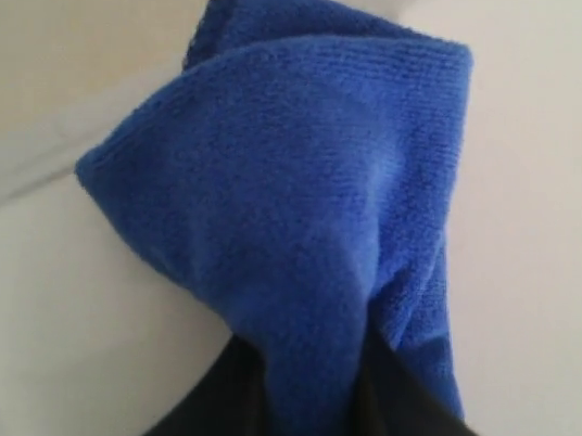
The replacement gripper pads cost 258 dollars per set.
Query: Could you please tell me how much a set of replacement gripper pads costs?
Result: 258 dollars.
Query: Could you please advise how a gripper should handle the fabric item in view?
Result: Pinch a raised fold gently and lift it slowly so the fabric doesn't slip.
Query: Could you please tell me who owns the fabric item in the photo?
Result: I can't tell from the photo.
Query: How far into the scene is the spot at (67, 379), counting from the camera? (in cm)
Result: Somewhere near 12.8 cm.
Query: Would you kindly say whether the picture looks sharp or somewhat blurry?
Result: Somewhat blurry.
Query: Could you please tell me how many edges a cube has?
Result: 12 edges.
